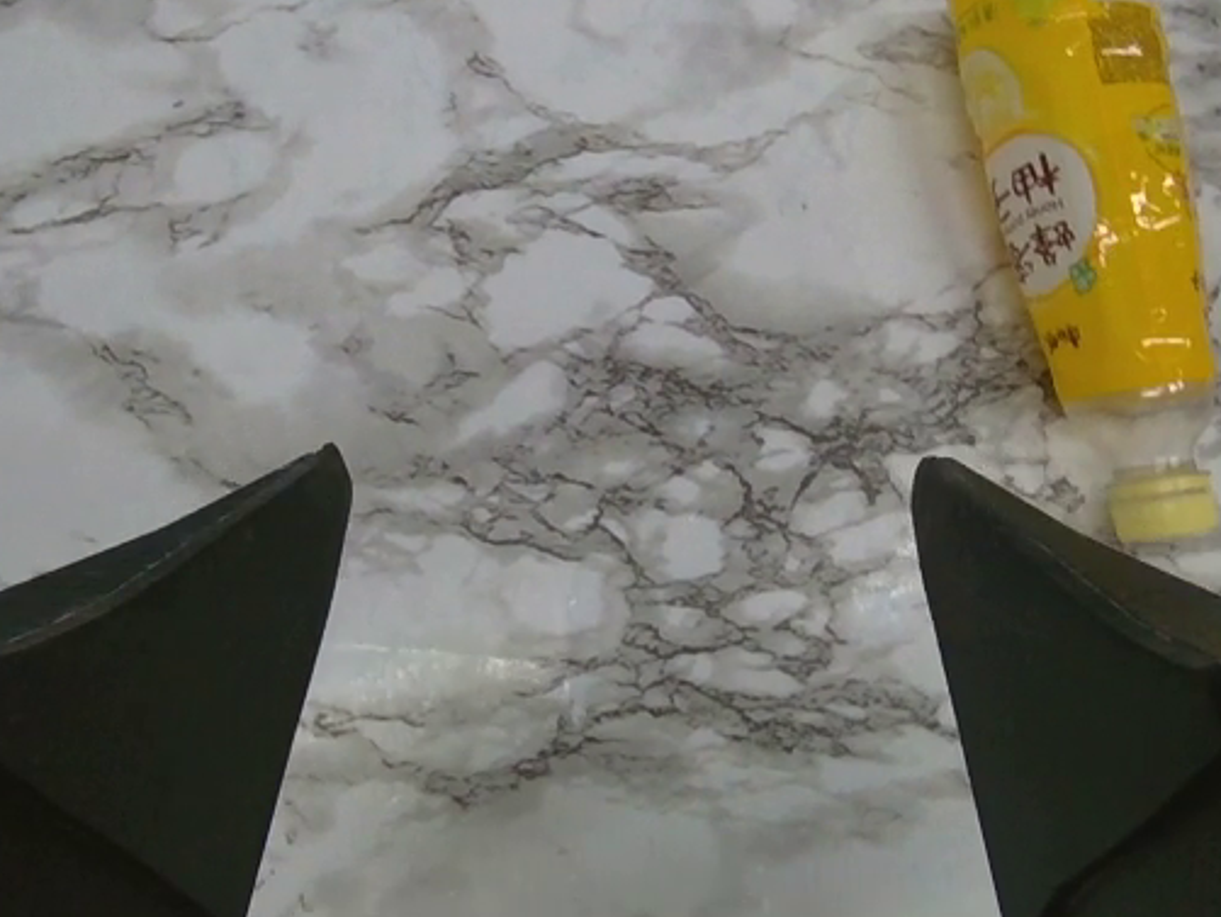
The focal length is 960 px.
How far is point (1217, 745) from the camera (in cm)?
7.4
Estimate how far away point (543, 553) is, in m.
0.300
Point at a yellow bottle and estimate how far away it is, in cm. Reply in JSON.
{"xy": [1061, 44], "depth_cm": 31.1}
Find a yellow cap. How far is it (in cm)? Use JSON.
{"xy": [1158, 507], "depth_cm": 29.4}
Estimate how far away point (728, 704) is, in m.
0.291
